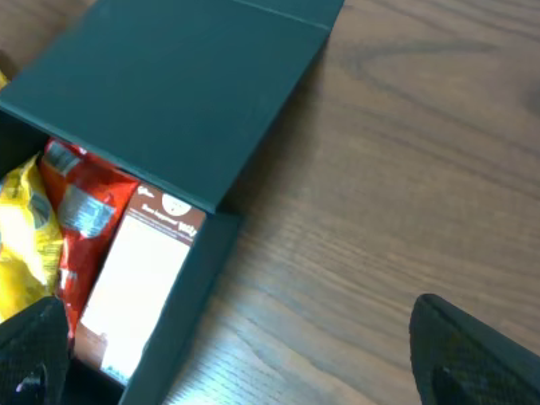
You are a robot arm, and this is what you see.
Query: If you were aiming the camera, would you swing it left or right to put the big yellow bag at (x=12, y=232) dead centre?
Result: left
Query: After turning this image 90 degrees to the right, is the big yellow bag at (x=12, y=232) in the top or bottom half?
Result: top
